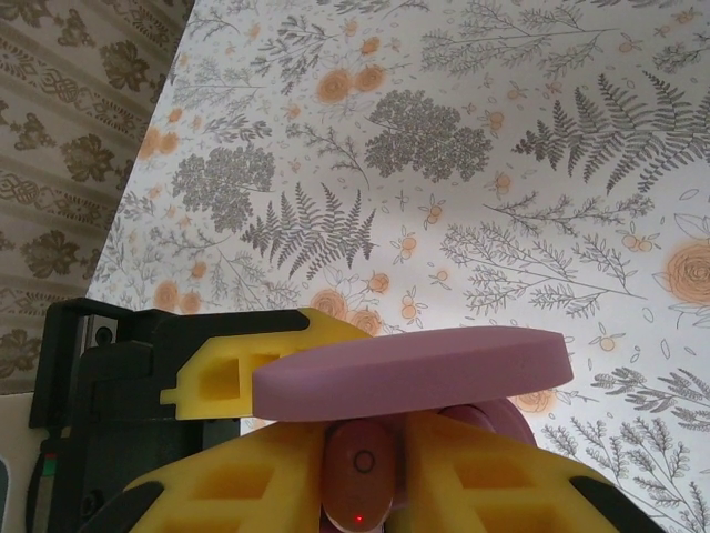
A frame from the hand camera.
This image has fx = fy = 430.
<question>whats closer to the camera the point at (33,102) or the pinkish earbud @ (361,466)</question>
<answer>The pinkish earbud @ (361,466).</answer>
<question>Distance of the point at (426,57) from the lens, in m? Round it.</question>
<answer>Around 0.42 m.</answer>
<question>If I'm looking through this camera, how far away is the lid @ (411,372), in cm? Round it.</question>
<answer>Around 6 cm.</answer>
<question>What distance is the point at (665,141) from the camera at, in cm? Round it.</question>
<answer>Around 32 cm.</answer>
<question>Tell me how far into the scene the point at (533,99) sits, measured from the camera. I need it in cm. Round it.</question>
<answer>Around 37 cm.</answer>
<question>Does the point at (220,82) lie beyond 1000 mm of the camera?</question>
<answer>No.</answer>
